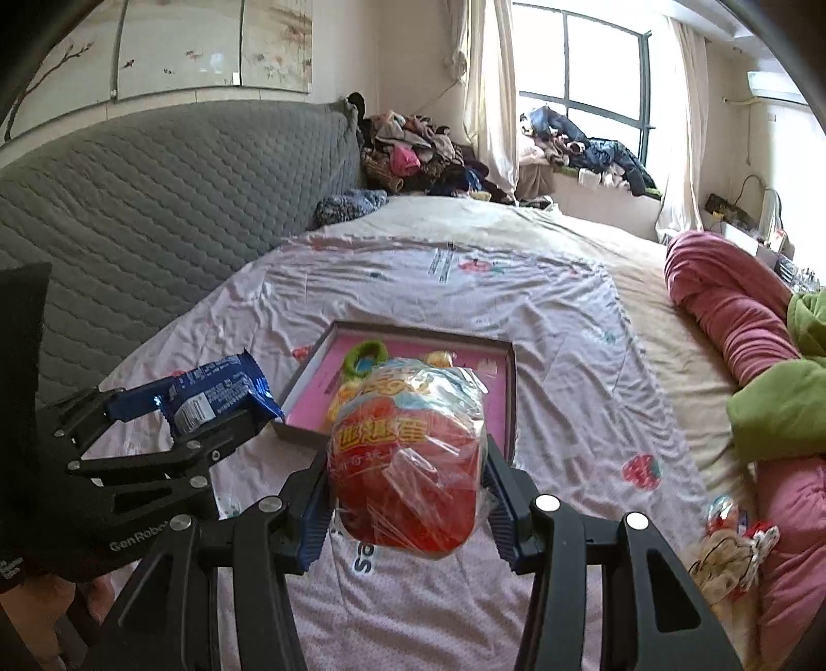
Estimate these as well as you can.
Q1. Would the left-right distance between the blue snack packet at [213, 390] and the red-orange snack start shrinking if the blue snack packet at [213, 390] rolled toward the right of the picture?
A1. Yes

Q2. If a person looks straight into the lens, is the red-orange snack on their left side relative to the blue snack packet at [213, 390]?
A2. Yes

Q3. At a constant speed, which of the red-orange snack or the blue snack packet at [213, 390] would the camera reach sooner if heading straight for it?
A3. The red-orange snack

